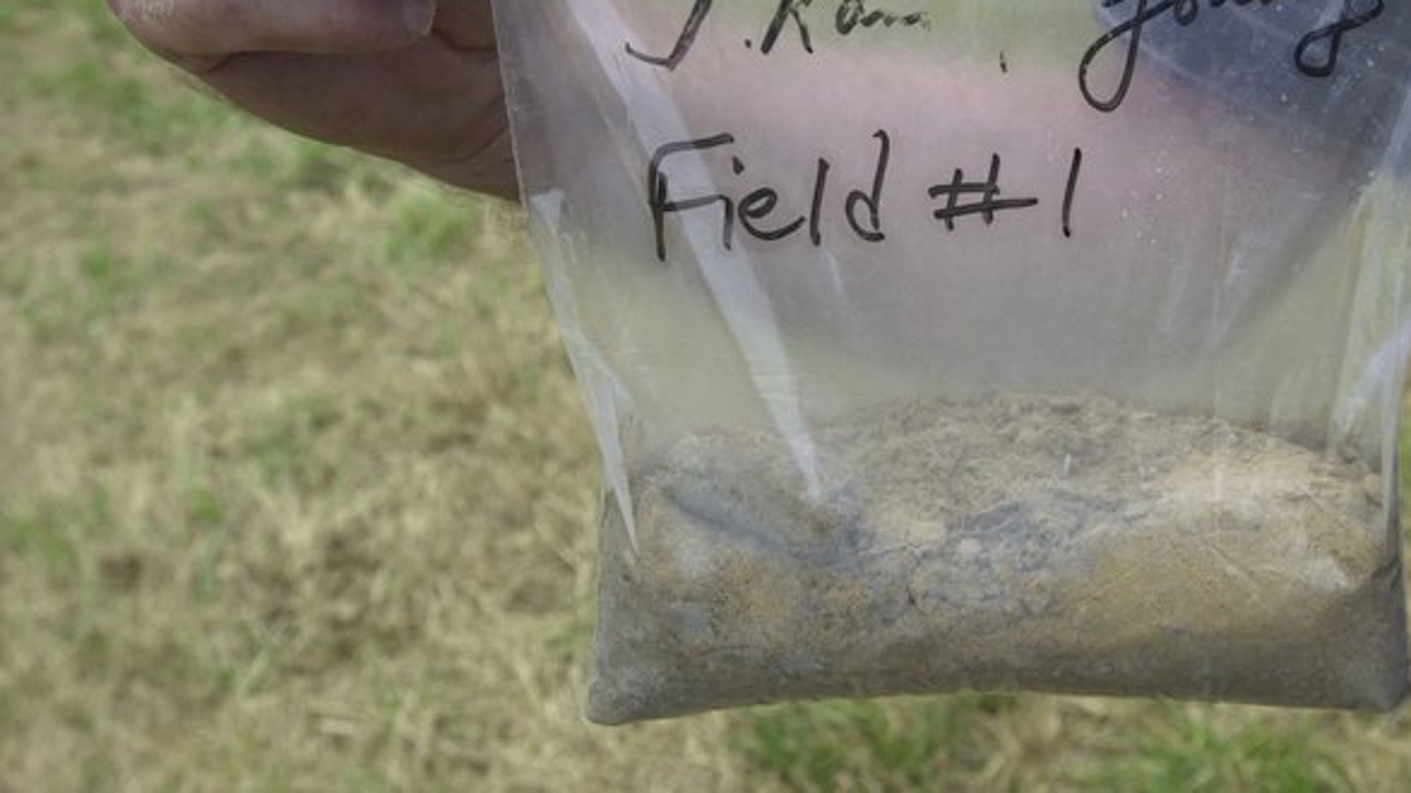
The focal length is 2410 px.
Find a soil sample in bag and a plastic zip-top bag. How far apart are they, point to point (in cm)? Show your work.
Soil sample in bag: at (998, 561), depth ≈ 44.3 cm
Plastic zip-top bag: at (991, 198), depth ≈ 44.6 cm
Difference across the image ≈ 6.7 cm
Depth difference = 44.6 - 44.3 = 0.3 cm
Total distance = √(difference across the image² + depth difference²) = √(6.7² + 0.3²) = 6.7 cm
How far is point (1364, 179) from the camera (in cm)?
45.1
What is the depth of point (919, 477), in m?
0.45
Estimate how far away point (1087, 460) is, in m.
0.45
